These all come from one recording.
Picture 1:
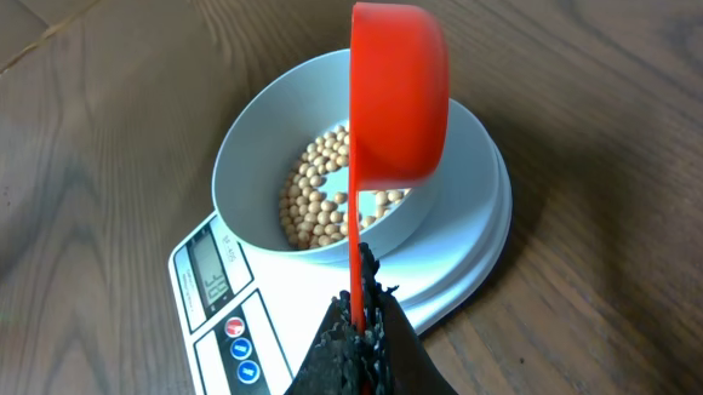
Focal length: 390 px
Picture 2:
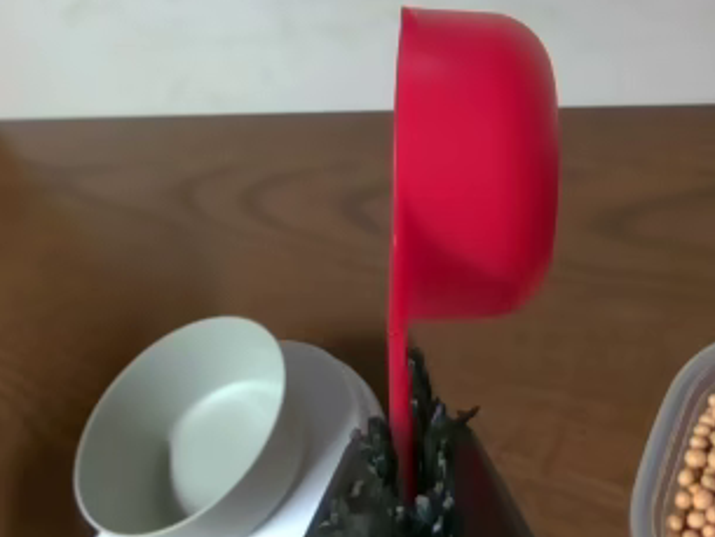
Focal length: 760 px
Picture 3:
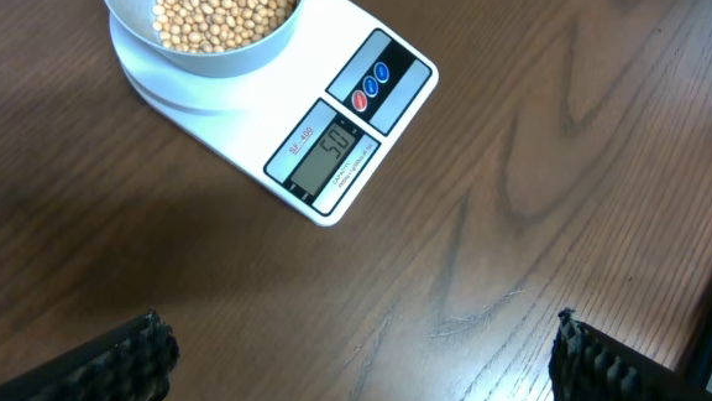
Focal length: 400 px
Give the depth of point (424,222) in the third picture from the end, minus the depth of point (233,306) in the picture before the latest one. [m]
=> -0.361 m
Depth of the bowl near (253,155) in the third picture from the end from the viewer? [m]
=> 0.223 m
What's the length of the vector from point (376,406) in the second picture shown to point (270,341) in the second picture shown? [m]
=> 0.073 m
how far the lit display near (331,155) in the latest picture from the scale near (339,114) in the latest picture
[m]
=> 0.031 m
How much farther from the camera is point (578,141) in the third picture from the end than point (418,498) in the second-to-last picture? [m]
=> 0.143 m
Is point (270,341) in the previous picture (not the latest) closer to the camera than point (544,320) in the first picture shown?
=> No
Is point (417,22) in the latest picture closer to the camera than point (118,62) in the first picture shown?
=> Yes
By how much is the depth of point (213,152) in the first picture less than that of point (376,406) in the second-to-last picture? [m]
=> 0.060 m
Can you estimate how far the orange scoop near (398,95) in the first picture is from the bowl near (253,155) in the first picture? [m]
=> 0.121 m
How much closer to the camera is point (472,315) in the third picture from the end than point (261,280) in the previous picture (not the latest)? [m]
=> 0.359 m
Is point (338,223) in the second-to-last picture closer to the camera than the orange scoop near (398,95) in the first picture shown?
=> No
